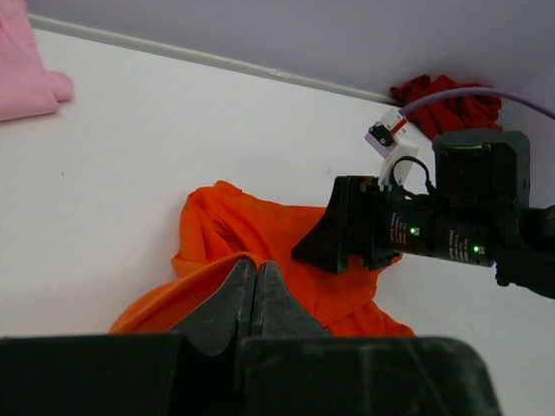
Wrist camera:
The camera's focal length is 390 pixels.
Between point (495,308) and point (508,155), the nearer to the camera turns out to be point (508,155).
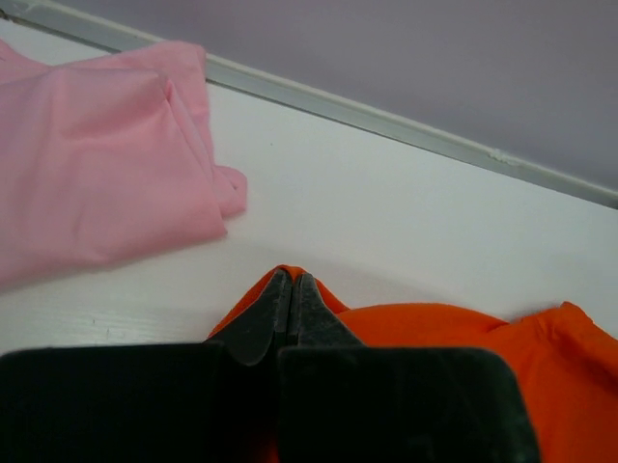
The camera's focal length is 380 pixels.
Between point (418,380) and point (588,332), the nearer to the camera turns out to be point (418,380).
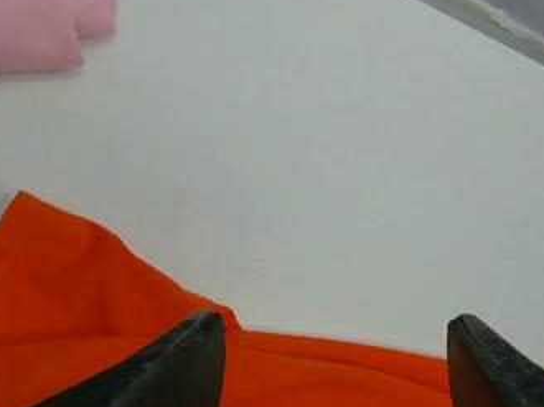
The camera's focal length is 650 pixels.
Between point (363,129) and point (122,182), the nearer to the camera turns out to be point (122,182).
